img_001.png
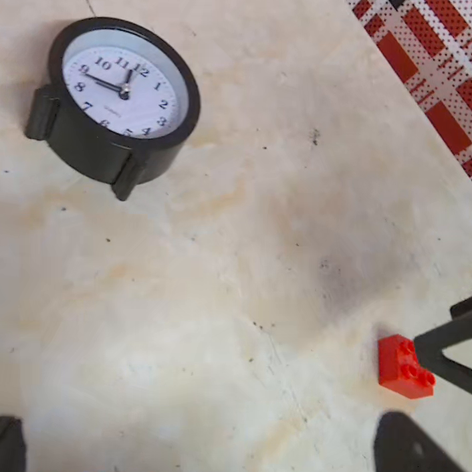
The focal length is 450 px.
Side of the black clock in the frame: left.
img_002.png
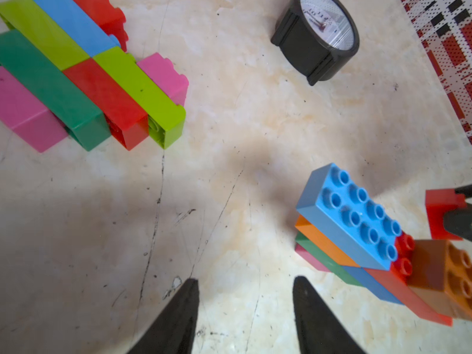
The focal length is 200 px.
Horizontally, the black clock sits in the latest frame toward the right.
